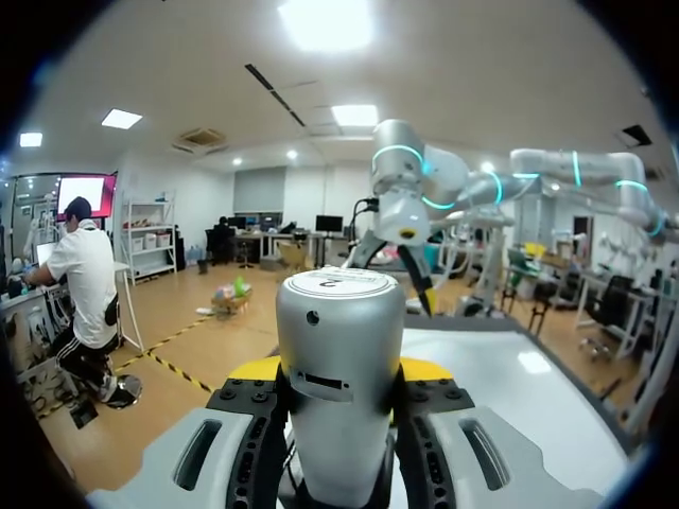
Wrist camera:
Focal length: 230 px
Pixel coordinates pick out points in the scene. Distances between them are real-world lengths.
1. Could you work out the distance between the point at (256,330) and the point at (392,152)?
6.8 ft.
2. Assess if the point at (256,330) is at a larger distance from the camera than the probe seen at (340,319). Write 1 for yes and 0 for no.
1
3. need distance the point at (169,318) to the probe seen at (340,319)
8.9 ft.
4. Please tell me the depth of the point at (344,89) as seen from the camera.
6.7 ft.
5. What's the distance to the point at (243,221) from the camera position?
17.3 ft.
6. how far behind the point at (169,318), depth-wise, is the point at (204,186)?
8.5 ft.
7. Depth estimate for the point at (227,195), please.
17.3 ft.
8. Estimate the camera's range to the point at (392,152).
1.2 ft.
